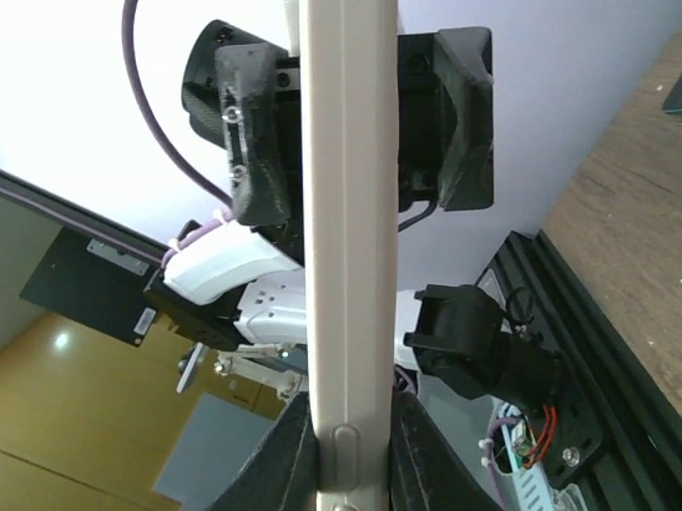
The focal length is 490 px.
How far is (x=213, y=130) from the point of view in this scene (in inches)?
11.63

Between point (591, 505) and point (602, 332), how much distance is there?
5.88 inches

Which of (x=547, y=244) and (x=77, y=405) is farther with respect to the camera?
(x=77, y=405)

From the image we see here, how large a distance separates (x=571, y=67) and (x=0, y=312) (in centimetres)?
364.3

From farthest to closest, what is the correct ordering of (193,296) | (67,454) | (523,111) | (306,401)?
1. (67,454)
2. (523,111)
3. (193,296)
4. (306,401)

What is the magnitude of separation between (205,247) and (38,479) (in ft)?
11.019

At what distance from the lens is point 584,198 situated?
0.577 metres

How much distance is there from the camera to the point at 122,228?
2.606 feet

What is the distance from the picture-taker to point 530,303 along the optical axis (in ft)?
1.866

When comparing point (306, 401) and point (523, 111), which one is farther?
point (523, 111)

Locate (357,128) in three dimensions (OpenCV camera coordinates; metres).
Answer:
(0.002, -0.016, 0.062)

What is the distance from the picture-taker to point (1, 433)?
3054mm

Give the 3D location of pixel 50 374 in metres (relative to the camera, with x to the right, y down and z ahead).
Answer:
(-1.954, 0.800, 3.278)

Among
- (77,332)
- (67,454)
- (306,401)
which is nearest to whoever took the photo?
(306,401)

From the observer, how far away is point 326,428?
73 mm

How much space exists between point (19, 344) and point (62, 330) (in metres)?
0.275

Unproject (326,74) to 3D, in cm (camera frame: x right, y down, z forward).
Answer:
(-0.2, -2.3, 6.0)

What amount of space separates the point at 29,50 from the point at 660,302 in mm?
823

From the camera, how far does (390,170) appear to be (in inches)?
2.51

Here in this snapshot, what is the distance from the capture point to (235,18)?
622 mm

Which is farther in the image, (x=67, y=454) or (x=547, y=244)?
(x=67, y=454)

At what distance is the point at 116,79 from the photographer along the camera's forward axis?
2.244 feet

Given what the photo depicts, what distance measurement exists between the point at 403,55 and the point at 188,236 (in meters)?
0.335
